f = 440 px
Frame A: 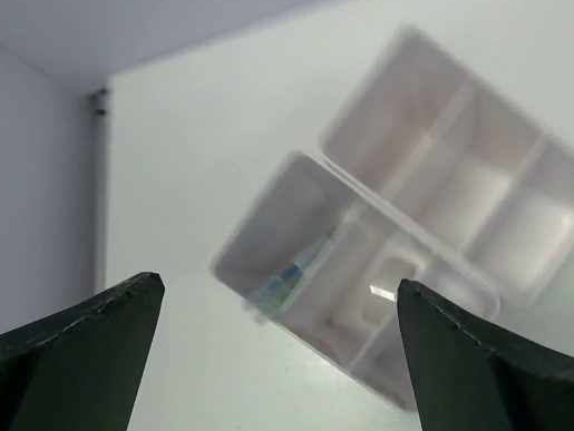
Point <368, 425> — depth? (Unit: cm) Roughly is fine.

33

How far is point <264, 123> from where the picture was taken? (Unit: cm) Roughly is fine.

44

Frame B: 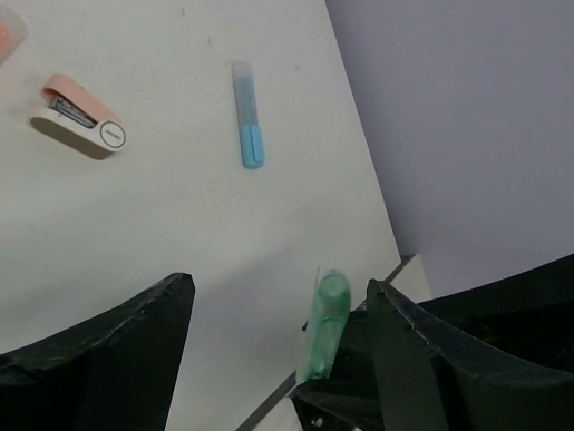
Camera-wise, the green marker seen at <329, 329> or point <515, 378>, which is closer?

point <515, 378>

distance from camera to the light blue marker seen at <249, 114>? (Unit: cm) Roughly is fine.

48

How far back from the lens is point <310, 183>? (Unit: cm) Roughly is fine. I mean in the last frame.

57

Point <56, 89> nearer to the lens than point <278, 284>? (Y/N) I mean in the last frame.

Y

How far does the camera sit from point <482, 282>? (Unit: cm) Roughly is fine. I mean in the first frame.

26

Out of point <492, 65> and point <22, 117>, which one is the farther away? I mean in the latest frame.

point <492, 65>

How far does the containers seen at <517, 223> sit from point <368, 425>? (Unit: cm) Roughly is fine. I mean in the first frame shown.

19

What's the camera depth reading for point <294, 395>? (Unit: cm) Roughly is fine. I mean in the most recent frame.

47

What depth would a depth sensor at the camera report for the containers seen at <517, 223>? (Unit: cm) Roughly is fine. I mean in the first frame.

33

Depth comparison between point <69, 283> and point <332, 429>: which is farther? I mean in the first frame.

point <69, 283>

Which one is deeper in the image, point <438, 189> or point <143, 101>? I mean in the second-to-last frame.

point <143, 101>

